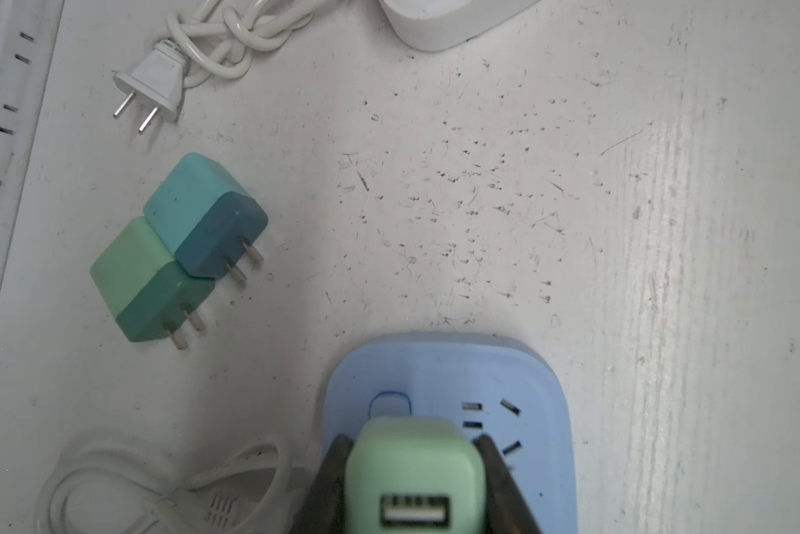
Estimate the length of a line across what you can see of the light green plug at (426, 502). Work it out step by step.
Real size ≈ 2.6 cm
Opposite edges: (345, 502), (485, 502)
Size in the image = 485 − 345 = 140 px
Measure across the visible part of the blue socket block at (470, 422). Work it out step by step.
Real size ≈ 9.6 cm
Opposite edges: (343, 358), (575, 475)
Size in the image = √((575 − 343)² + (475 − 358)²) = 260 px
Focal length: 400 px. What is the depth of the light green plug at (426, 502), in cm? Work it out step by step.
Distance = focal length × real size / size in the image = 400 × 2.6 / 140 = 7.4 cm
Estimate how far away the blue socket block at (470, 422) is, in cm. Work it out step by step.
Distance = focal length × real size / size in the image = 400 × 9.6 / 260 = 14.8 cm
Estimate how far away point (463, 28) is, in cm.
19.0
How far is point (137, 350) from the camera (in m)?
0.219
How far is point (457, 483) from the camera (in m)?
0.072
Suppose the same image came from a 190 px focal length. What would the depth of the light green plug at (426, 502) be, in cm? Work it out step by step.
Distance = focal length × real size / size in the image = 190 × 2.6 / 140 = 3.5 cm
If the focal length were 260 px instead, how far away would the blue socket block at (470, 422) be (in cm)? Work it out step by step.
Distance = focal length × real size / size in the image = 260 × 9.6 / 260 = 9.6 cm
